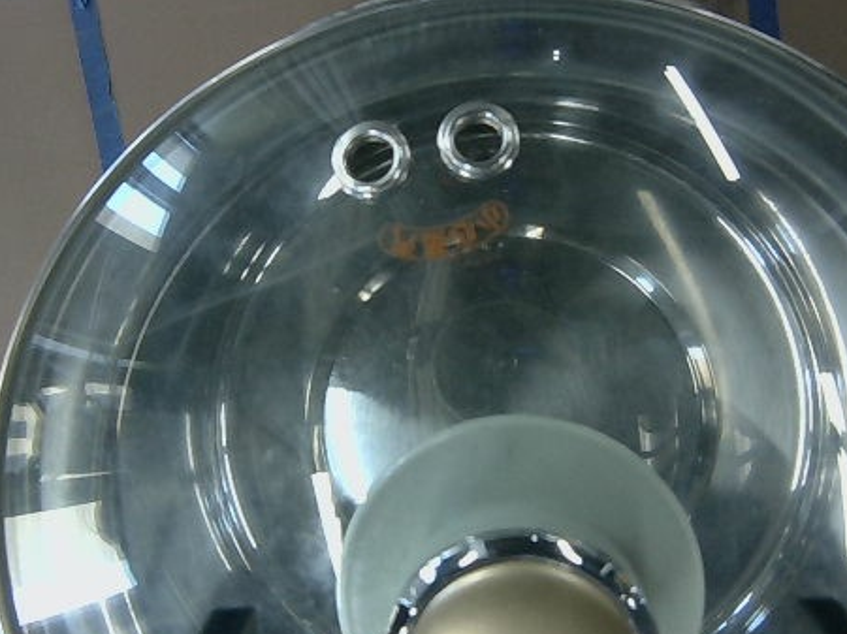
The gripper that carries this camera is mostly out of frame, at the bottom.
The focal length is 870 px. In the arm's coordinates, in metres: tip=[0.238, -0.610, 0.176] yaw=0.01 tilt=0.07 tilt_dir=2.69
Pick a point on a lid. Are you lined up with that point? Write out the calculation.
Lid: at (249, 373)
Going straight down, the gripper lands at: (518, 620)
Gap right in the image ≈ -0.078 m
Gap up in the image ≈ 0.032 m
Image right, in the arm's axes = (cos(yaw), sin(yaw)) = (cos(0.01), sin(0.01)) = (1.000, 0.010)
Image up, in the arm's axes = (-sin(yaw), cos(yaw)) = (-0.010, 1.000)
Move = gap right × image right + gap up × image up = -0.078 × (1.000, 0.010) + 0.032 × (-0.010, 1.000) = (-0.078, 0.031) m
Target = tip + move = (0.238, -0.610) + (-0.078, 0.031) = (0.160, -0.579) m
Length of the move = √((-0.078)² + 0.031²) = 0.084 m
Lined up (within 0.02 m)? 0.084 ≥ 0.02, so no
